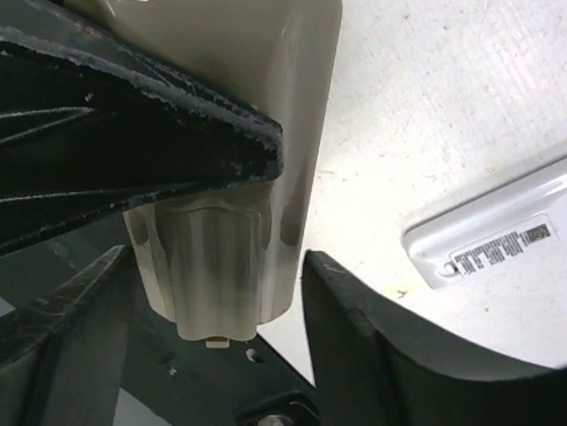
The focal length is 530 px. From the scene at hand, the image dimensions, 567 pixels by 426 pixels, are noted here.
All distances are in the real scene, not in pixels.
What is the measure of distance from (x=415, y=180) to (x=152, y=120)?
0.812ft

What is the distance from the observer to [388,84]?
0.909 feet

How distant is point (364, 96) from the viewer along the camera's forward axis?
0.281 m

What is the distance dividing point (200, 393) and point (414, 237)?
23.4 cm

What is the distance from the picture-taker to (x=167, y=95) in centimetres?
8.3

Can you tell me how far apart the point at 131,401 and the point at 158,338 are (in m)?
0.094

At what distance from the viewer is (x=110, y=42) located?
79 mm

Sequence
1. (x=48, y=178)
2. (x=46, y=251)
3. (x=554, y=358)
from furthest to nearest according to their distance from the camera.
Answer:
(x=554, y=358), (x=46, y=251), (x=48, y=178)

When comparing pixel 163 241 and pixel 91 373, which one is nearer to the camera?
pixel 91 373

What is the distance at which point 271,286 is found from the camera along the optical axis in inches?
6.13

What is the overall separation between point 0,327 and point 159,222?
4.9 centimetres

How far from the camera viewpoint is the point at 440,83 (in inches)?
10.91

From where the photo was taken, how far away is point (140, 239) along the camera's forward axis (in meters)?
0.136

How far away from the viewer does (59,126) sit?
0.084 meters

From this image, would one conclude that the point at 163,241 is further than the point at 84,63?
Yes

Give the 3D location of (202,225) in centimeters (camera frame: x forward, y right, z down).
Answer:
(12.4, -2.0, 0.3)

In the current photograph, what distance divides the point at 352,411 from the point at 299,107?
5.5 centimetres

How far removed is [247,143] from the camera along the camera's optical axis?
0.309 feet

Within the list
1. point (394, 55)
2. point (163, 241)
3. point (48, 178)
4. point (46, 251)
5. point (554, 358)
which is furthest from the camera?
point (554, 358)

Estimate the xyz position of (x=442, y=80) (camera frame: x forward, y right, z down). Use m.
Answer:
(0.276, 0.081, -0.068)

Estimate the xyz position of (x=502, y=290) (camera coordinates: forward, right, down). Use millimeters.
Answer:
(369, 145, 51)

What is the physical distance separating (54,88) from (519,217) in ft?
0.923

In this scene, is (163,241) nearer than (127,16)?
No
